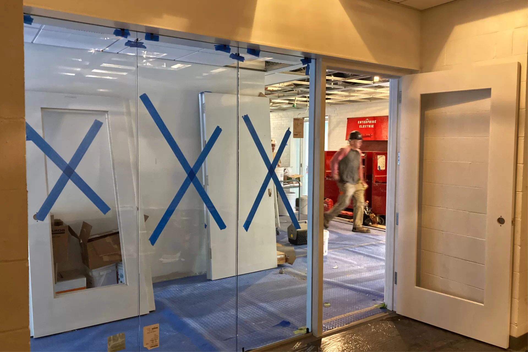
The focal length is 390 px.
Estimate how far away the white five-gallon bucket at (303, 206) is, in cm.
428.1
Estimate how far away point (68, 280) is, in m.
2.908
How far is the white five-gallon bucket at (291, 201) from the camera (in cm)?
378.3
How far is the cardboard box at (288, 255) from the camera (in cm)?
452.0
